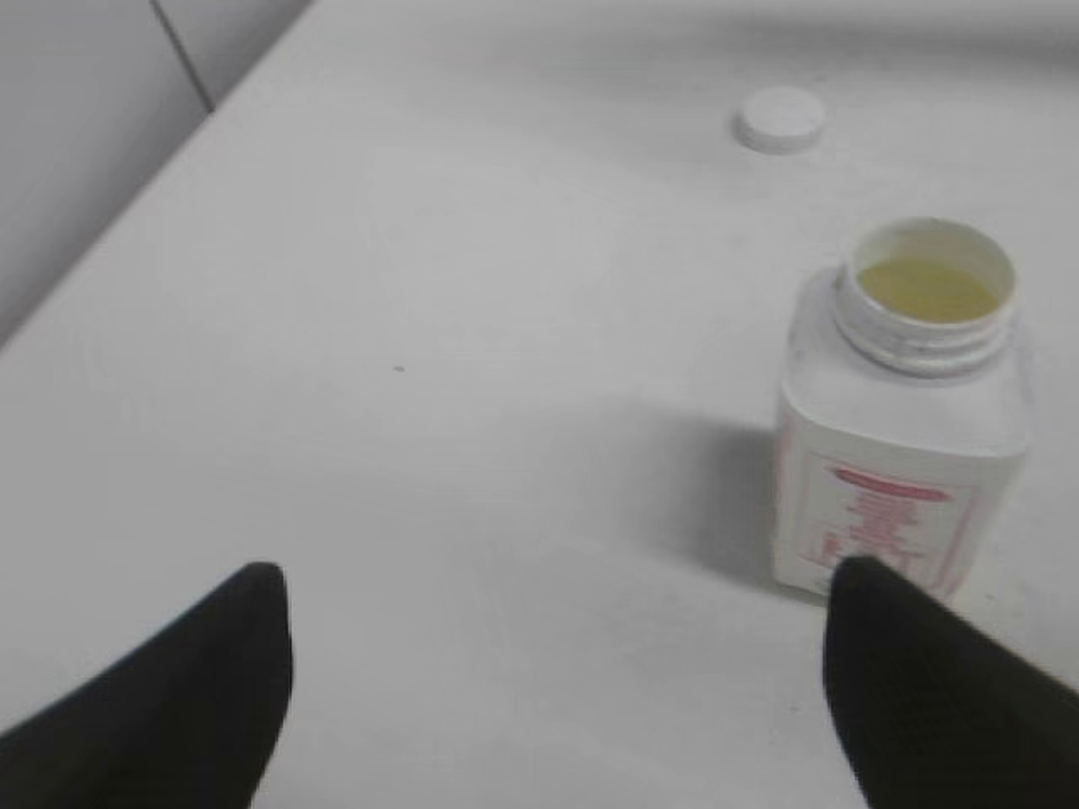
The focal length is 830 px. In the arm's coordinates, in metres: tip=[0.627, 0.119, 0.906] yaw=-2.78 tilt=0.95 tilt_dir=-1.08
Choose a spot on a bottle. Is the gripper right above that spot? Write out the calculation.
Bottle: pixel (904, 391)
Going straight down, the gripper lands at: (641, 772)
Error right in the image ≈ 0.073 m
Error up in the image ≈ 0.069 m
Image right, in the arm's axes = (cos(yaw), sin(yaw)) = (cos(-2.78), sin(-2.78)) = (-0.935, -0.354)
Image up, in the arm's axes = (-sin(yaw), cos(yaw)) = (0.354, -0.935)
Move = error right * image right + error up * image up = 0.073 * (-0.935, -0.354) + 0.069 * (0.354, -0.935) = (-0.044, -0.090) m
New position = tip + move = (0.627, 0.119) + (-0.044, -0.090) = (0.583, 0.029) m
Length of the move = sqrt((-0.044)^2 + (-0.090)^2) = 0.100 m
Lined up (within 0.02 m)? 0.100 >= 0.02, so no
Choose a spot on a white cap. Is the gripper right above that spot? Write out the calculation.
White cap: pixel (781, 118)
Going straight down, the gripper lands at: (641, 772)
Error right in the image ≈ 0.084 m
Error up in the image ≈ 0.302 m
Image right, in the arm's axes = (cos(yaw), sin(yaw)) = (cos(-2.78), sin(-2.78)) = (-0.935, -0.354)
Image up, in the arm's axes = (-sin(yaw), cos(yaw)) = (0.354, -0.935)
Move = error right * image right + error up * image up = 0.084 * (-0.935, -0.354) + 0.302 * (0.354, -0.935) = (0.028, -0.312) m
New position = tip + move = (0.627, 0.119) + (0.028, -0.312) = (0.655, -0.193) m
Length of the move = sqrt(0.028^2 + (-0.312)^2) = 0.313 m
Lined up (within 0.02 m)? 0.313 >= 0.02, so no
